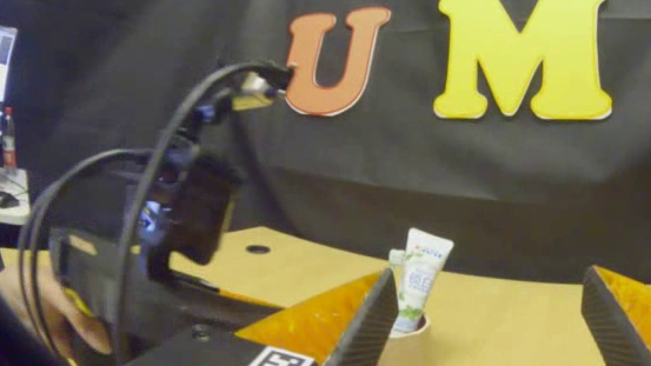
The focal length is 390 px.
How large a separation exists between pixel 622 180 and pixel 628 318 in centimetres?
58.1

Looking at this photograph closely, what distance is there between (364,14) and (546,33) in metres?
0.488

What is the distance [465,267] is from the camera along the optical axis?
0.736 m

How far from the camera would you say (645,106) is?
44.4 cm

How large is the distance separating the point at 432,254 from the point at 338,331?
0.948 ft

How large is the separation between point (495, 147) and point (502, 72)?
17.3 centimetres

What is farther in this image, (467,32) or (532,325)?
(467,32)

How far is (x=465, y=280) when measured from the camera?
703 millimetres

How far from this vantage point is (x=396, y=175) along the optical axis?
32.18 inches

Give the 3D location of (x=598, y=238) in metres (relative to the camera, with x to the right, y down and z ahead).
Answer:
(0.471, 0.140, 0.549)

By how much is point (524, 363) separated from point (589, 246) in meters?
0.323

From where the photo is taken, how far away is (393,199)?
0.823m

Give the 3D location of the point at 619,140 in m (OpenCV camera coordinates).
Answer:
(0.489, -0.065, 0.491)

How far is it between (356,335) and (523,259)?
66.7 cm

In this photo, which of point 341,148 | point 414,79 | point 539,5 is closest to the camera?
point 539,5

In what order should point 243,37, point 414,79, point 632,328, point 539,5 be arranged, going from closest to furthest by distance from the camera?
point 632,328 → point 539,5 → point 414,79 → point 243,37

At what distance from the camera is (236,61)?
47.65 inches

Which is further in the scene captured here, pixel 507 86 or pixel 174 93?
pixel 174 93

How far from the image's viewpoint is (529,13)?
1.933 feet

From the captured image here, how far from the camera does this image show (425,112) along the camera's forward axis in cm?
77.2

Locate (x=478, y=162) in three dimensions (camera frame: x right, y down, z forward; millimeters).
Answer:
(297, -42, 692)

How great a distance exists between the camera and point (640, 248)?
49.5 centimetres

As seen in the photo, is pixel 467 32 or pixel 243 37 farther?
pixel 243 37
